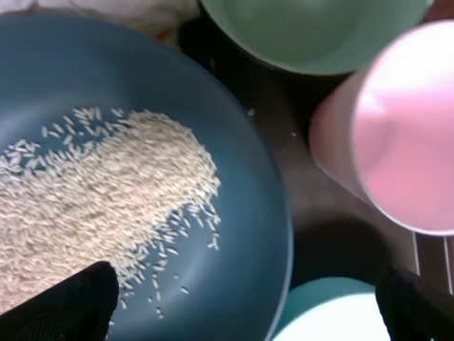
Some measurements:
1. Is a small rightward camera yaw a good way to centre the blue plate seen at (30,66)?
no
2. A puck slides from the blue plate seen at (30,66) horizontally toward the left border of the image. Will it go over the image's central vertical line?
no
